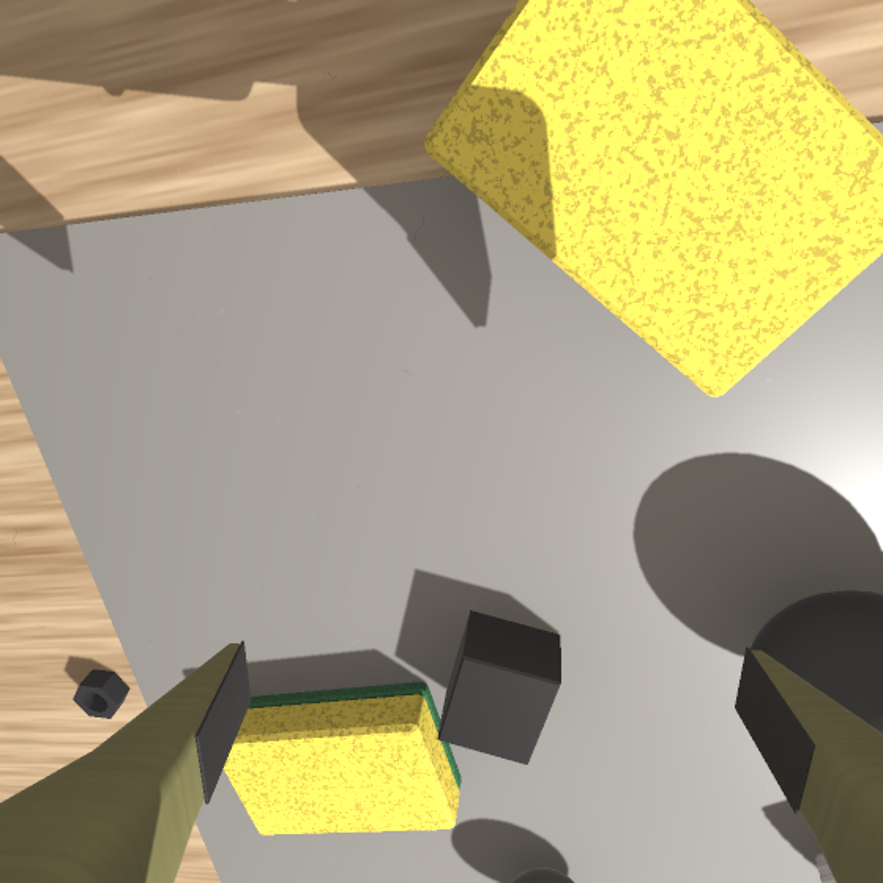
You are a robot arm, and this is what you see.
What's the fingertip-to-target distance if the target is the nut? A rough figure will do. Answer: around 23 cm
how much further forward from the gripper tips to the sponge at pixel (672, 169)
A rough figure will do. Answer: around 4 cm
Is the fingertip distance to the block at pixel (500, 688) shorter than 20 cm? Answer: yes
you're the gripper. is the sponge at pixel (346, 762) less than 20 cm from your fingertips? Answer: yes
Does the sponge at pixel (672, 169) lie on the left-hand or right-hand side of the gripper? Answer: right
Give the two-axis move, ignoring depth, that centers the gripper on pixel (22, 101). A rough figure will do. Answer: left: 14 cm, up: 13 cm
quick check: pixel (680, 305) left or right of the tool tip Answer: right
